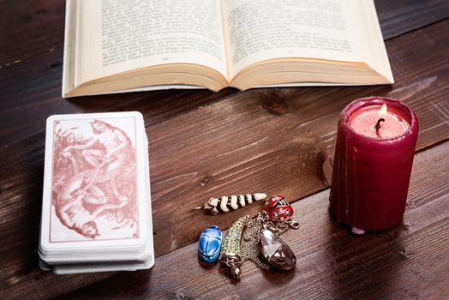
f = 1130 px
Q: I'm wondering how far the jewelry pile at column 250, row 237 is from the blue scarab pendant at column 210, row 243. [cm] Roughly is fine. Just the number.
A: 3
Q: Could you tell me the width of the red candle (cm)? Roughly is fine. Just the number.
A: 5
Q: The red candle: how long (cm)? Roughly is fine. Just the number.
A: 9
